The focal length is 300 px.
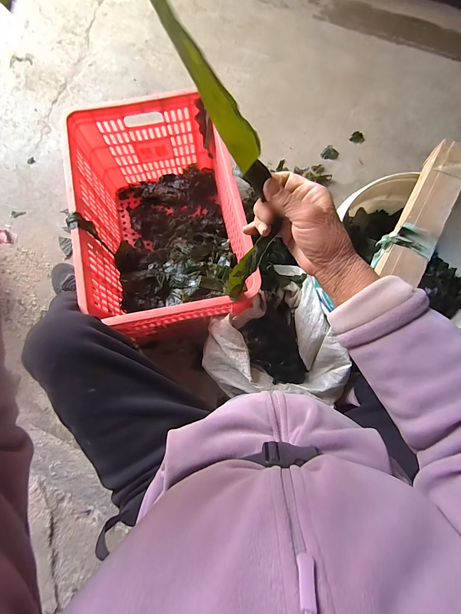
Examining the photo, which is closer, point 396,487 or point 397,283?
point 396,487

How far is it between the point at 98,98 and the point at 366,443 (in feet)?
4.27

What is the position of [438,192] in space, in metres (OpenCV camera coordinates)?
(0.354, -0.194, 0.507)

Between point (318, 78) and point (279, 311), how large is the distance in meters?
0.91

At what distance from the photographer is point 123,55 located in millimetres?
1084

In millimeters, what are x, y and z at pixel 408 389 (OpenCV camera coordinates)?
(158, 73, 268)

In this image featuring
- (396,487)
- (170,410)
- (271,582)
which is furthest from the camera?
(170,410)

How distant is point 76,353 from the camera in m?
0.43

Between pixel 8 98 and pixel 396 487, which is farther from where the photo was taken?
pixel 8 98

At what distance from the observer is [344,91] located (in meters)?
1.05

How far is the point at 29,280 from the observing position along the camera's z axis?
0.88 metres

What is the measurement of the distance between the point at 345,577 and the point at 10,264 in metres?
1.04

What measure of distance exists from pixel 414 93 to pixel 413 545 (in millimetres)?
1368

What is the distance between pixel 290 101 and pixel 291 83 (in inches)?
3.10

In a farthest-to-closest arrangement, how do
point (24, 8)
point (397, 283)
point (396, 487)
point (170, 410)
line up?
1. point (24, 8)
2. point (170, 410)
3. point (397, 283)
4. point (396, 487)

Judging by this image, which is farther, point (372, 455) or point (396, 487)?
point (372, 455)

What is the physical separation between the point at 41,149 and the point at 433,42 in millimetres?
1452

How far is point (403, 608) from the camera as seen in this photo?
14.4 centimetres

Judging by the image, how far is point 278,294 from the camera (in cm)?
72.6

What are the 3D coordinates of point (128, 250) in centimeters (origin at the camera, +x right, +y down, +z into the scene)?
(-27.0, -15.1, 79.5)

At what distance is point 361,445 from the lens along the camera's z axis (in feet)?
1.04

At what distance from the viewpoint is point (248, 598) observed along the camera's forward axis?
14.8 centimetres

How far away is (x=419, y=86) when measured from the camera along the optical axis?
1057mm
